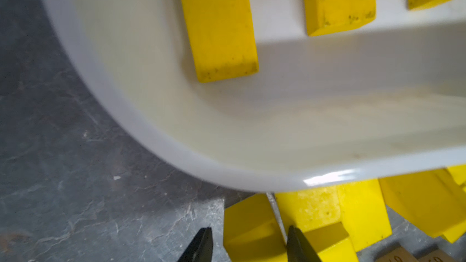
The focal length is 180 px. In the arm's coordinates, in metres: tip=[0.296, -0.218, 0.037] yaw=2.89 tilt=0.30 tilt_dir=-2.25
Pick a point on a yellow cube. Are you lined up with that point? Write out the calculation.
Yellow cube: pixel (253, 237)
Where the gripper would land: (247, 238)
Error right in the picture: about 0.003 m
Error up in the picture: about 0.000 m
Picture right, in the arm's axes = (cos(yaw), sin(yaw)) = (cos(2.89), sin(2.89)) = (-0.969, 0.249)
Picture up, in the arm's axes = (-sin(yaw), cos(yaw)) = (-0.249, -0.969)
Move = error right * picture right + error up * picture up = 0.003 * (-0.969, 0.249) + 0.000 * (-0.249, -0.969) = (-0.003, 0.001) m
Goal = tip + move = (0.296, -0.218) + (-0.003, 0.001) = (0.293, -0.217) m
Distance to move = sqrt((-0.003)^2 + 0.001^2) = 0.003 m
Lined up (within 0.02 m)? 0.003 < 0.02, so yes
